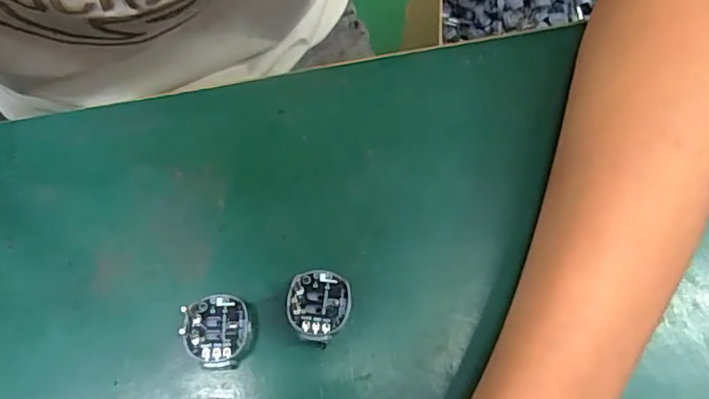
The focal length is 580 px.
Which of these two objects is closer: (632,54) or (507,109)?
(632,54)

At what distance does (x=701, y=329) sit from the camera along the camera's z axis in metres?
0.242

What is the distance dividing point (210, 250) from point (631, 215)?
16.6 centimetres

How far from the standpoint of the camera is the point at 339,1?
51.2cm

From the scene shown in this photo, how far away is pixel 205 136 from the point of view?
0.269 metres

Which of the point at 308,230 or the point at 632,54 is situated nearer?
the point at 632,54

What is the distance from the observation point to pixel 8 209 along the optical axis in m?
0.252

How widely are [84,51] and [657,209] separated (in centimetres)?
34.4

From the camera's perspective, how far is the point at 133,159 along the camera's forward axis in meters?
0.263

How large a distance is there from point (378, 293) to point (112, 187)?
12.7cm

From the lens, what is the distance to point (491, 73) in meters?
0.284

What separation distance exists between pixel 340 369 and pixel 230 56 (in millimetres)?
286

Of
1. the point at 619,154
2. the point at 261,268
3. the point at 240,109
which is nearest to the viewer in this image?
the point at 619,154

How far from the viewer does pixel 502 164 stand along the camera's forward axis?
0.265m

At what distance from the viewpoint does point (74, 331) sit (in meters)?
0.234

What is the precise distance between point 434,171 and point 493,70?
65 millimetres

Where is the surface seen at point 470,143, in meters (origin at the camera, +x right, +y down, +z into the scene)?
(0.054, -0.026, 0.269)

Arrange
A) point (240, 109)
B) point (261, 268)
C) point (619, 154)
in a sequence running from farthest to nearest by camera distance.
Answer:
point (240, 109) > point (261, 268) > point (619, 154)

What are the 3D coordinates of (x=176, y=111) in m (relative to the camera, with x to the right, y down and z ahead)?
(-0.084, -0.042, 0.274)

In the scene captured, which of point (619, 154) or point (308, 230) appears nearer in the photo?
point (619, 154)

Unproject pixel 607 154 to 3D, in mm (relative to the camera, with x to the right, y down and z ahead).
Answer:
(91, -16, 208)

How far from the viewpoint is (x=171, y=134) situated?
0.880 ft

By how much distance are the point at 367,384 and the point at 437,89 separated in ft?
0.461
